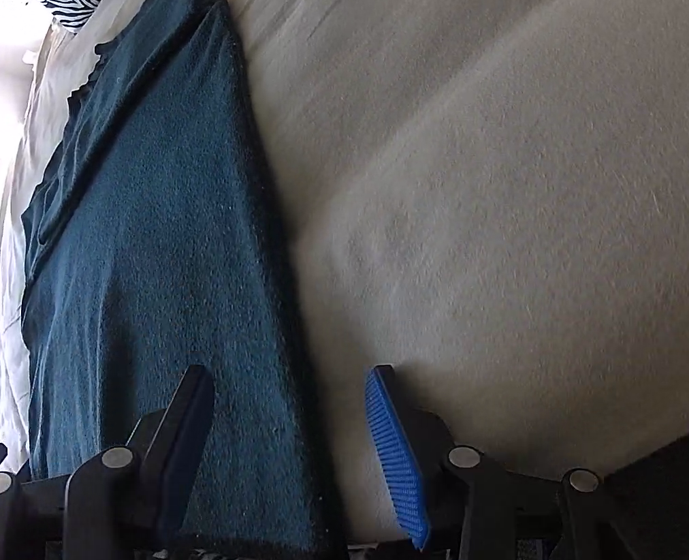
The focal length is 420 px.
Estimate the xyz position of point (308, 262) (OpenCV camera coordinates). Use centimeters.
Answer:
(-1.5, -0.7, 17.7)

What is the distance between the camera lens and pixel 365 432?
0.141 metres

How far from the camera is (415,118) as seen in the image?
6.05 inches

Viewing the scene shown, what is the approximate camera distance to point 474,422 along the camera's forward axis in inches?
4.42

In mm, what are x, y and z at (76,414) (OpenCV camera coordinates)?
(-245, 129, 320)

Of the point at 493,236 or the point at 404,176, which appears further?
the point at 404,176

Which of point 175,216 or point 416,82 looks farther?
point 175,216

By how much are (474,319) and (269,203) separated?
0.115m

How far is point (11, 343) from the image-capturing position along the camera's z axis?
56.7 cm

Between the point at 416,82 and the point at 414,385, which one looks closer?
the point at 414,385

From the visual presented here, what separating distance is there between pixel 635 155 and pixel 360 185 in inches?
4.15

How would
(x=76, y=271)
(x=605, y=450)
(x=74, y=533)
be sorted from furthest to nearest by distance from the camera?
1. (x=76, y=271)
2. (x=605, y=450)
3. (x=74, y=533)

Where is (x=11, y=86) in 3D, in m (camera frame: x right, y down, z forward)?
(-2.020, -1.212, 1.781)

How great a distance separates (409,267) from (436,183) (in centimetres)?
3.0

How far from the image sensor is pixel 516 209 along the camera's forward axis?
0.376 feet

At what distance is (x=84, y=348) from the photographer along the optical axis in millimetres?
317

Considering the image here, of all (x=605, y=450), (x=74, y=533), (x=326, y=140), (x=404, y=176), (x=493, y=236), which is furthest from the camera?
(x=326, y=140)

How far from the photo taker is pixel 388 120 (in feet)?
0.540

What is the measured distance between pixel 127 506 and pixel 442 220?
0.119 meters

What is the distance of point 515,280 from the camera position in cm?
11.1

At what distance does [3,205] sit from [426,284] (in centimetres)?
207.7

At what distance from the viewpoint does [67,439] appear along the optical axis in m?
0.334

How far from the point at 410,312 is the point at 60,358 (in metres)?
0.395
